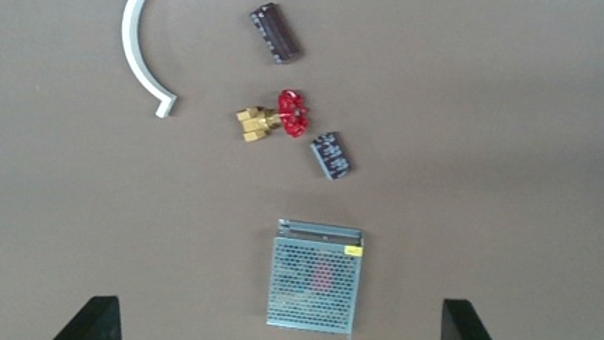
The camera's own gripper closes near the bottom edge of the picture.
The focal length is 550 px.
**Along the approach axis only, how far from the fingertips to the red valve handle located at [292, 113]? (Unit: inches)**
Close to 16.2 inches.

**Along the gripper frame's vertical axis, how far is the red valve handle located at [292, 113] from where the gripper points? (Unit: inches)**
It's 1.4 inches up.

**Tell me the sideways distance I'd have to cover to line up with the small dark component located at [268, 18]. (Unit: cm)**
Probably 3.9 centimetres to the left.

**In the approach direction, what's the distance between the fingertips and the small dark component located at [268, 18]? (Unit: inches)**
That'd be 16.8 inches.

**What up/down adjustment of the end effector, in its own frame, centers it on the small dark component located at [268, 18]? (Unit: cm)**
Move 13.5 centimetres up.

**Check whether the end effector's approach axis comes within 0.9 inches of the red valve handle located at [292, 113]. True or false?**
False.

